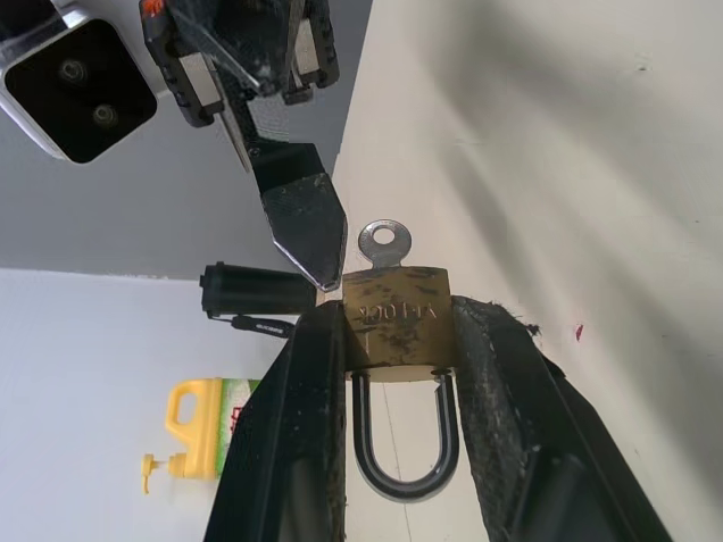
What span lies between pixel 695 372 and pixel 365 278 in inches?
3.62

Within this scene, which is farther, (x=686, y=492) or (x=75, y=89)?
(x=75, y=89)

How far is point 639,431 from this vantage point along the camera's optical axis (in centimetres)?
13.1

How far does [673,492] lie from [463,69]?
22.3cm

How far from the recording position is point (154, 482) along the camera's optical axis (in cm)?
64.6

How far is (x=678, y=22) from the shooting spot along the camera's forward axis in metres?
0.13

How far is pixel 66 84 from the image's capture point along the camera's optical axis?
0.15 m

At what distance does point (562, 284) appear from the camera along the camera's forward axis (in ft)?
0.55

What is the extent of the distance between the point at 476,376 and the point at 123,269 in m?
0.91

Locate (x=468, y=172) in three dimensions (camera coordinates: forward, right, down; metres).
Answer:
(0.244, 0.059, -0.054)

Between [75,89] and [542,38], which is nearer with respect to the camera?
[75,89]

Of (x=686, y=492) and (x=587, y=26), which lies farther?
(x=587, y=26)

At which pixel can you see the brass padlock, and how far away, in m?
(397, 323), 0.092 m

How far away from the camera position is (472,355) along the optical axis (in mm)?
82

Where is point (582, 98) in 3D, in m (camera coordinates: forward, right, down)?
(0.161, 0.080, -0.063)

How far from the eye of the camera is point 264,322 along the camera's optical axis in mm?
639

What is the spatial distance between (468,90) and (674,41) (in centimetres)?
12.9

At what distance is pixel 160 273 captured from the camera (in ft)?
2.86
